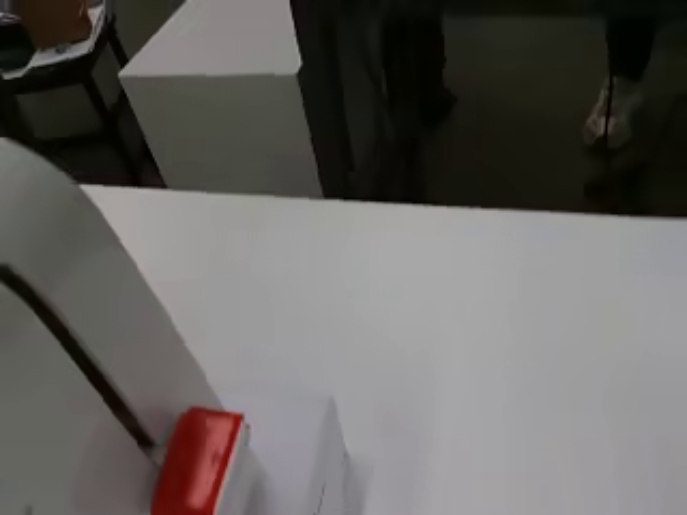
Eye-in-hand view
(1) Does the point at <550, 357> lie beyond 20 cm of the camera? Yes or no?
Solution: Yes.
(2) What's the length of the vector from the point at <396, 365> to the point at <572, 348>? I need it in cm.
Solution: 9.3 cm.
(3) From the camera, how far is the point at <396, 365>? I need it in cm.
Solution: 35.4 cm.
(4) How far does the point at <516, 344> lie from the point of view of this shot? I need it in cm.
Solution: 35.2 cm.
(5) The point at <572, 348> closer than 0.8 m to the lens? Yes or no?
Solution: Yes.
